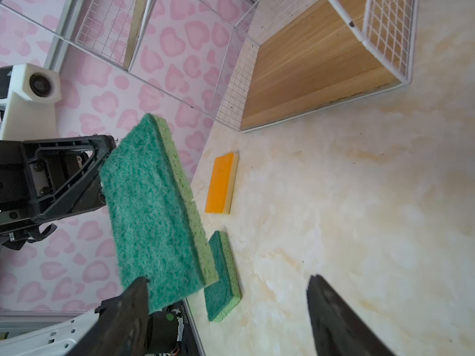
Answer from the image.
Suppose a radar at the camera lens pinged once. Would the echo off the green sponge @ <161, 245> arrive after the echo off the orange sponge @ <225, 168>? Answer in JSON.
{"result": "no"}
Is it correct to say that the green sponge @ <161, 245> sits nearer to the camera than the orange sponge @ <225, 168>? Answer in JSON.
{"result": "yes"}
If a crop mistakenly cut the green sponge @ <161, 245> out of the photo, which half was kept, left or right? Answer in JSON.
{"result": "right"}
